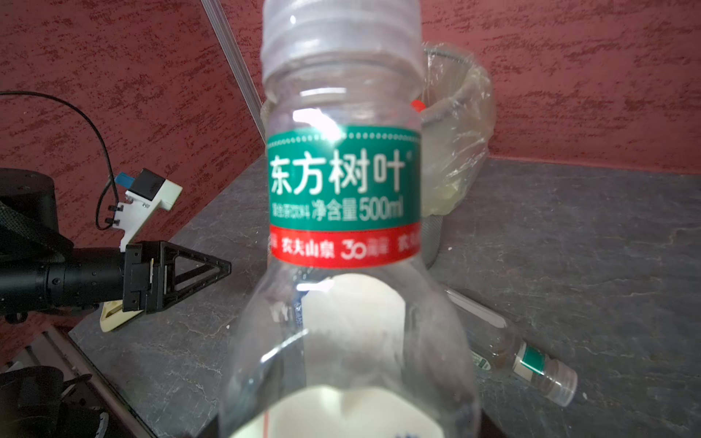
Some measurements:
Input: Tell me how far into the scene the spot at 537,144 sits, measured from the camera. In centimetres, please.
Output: 55.7 cm
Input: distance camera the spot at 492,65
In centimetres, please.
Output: 49.9 cm
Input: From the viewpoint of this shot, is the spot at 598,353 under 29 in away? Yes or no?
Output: yes
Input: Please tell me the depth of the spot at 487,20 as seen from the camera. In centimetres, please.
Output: 45.7 cm
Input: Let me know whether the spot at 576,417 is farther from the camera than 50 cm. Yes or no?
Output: no
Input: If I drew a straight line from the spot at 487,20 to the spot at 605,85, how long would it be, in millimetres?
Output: 241 mm
